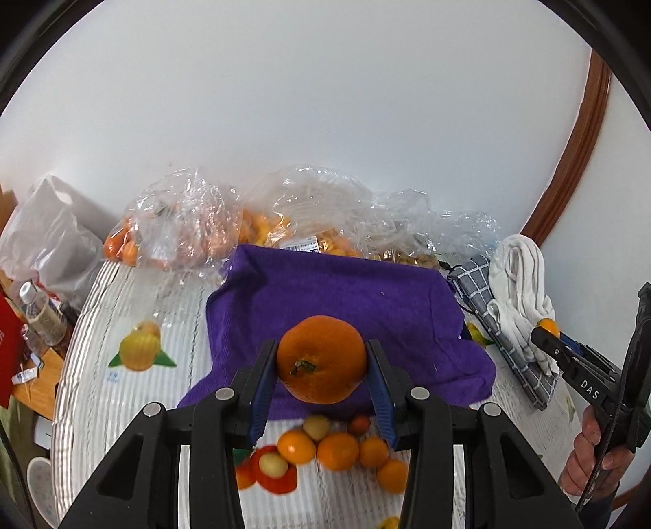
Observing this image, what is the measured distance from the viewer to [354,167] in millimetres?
385

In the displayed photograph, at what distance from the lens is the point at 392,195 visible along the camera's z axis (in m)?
0.361

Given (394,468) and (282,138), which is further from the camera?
(282,138)

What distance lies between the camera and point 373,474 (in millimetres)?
195

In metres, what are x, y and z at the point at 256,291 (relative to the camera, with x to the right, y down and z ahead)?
(-0.084, 0.011, 0.316)

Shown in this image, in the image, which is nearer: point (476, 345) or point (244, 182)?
point (476, 345)

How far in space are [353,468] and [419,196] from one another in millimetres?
371

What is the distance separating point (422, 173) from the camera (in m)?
0.405

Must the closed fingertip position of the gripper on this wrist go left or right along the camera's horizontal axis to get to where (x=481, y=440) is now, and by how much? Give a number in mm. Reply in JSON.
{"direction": "right", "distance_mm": 49}

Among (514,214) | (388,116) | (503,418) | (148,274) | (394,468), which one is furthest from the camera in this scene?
(514,214)

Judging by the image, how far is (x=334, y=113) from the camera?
0.315m

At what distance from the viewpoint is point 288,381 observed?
10.0 centimetres

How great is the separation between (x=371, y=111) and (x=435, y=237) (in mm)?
226

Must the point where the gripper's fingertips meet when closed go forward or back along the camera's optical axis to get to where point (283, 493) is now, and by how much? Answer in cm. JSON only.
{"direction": "forward", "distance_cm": 3.6}

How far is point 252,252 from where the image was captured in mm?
322

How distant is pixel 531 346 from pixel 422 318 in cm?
22.6

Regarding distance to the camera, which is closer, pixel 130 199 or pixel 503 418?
pixel 503 418

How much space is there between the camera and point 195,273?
0.313m

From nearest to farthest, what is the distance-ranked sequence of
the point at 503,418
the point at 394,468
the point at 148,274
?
the point at 503,418, the point at 394,468, the point at 148,274

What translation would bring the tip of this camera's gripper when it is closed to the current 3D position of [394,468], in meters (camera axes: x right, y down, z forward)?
(0.070, 0.145, 0.054)

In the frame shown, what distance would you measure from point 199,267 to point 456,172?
47.6 centimetres

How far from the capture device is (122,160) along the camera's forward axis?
29.0cm

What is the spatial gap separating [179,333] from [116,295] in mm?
118

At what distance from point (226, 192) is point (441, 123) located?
14.67 inches

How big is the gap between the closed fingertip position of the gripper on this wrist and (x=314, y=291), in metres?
0.214

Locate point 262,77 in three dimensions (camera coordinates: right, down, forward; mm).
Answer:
(-84, -290, 257)

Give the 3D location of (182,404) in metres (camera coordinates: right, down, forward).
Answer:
(-0.129, 0.113, 0.185)
